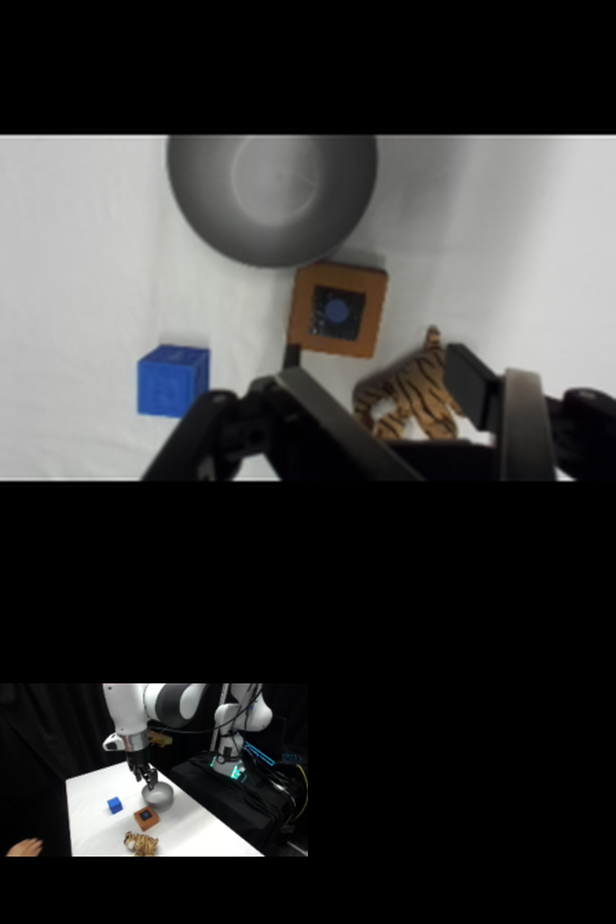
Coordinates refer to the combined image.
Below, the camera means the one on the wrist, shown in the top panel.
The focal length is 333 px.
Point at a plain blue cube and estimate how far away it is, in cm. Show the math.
Position in the image: (171, 378)
Edges: (173, 345), (173, 416)
Span in the image = 416 − 345 = 71 px
Physical span ≈ 7.5 cm
Distance = focal length × physical span ÷ span in the image = 333 × 7.5 ÷ 71 = 35.2 cm
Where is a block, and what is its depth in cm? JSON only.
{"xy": [336, 312], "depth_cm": 33.2}
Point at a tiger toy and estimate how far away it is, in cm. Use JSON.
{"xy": [413, 400], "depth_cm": 32.7}
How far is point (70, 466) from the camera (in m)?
0.41
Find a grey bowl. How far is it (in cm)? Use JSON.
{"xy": [273, 194], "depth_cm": 34.4}
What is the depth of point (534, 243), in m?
0.36
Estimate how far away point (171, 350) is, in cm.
36.2
